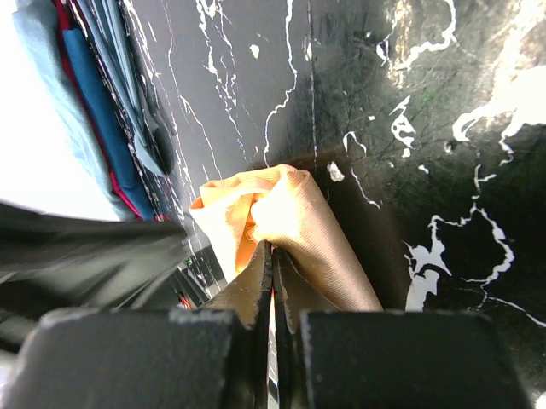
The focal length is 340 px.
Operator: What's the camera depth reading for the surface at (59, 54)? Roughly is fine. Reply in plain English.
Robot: The camera is 34 cm from the surface at (59, 54).
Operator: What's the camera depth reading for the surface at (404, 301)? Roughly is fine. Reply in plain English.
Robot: The camera is 10 cm from the surface at (404, 301).
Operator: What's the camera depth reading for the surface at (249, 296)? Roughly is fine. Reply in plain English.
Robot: The camera is 9 cm from the surface at (249, 296).
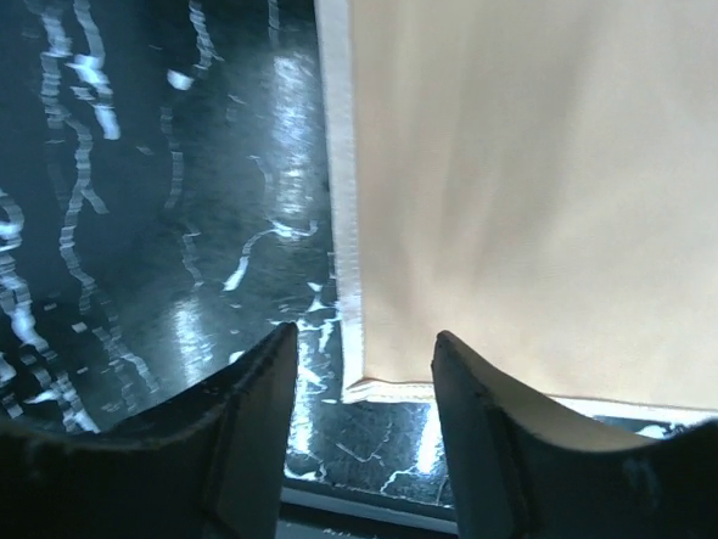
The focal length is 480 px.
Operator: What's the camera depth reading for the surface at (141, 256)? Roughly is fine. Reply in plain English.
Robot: The camera is 19 cm from the surface at (141, 256).
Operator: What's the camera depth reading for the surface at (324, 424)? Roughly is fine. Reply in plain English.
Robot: The camera is 22 cm from the surface at (324, 424).
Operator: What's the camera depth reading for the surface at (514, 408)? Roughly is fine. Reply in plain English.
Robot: The camera is 8 cm from the surface at (514, 408).
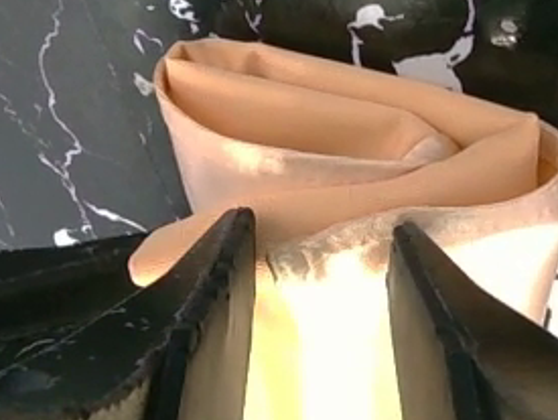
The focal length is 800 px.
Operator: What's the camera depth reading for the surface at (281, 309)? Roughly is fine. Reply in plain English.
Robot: The camera is 16 cm from the surface at (281, 309).
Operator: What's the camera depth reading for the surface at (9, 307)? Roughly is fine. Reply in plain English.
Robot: The camera is 18 cm from the surface at (9, 307).
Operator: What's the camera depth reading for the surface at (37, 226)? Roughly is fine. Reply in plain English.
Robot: The camera is 28 cm from the surface at (37, 226).
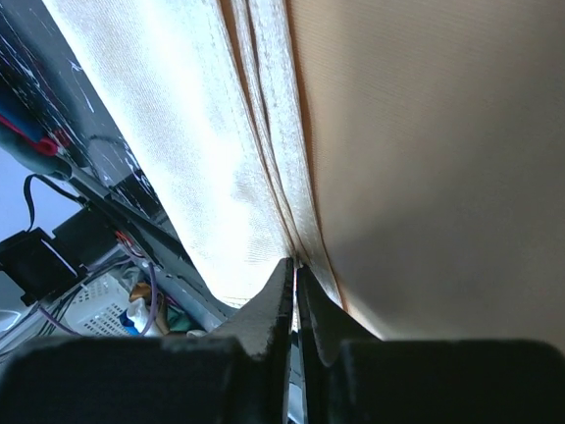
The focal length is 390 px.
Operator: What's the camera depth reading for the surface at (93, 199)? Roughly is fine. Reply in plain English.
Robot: The camera is 50 cm from the surface at (93, 199).
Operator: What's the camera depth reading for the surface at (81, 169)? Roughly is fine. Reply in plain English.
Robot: The camera is 44 cm from the surface at (81, 169).
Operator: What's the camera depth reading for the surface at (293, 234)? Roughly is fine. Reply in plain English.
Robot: The camera is 13 cm from the surface at (293, 234).
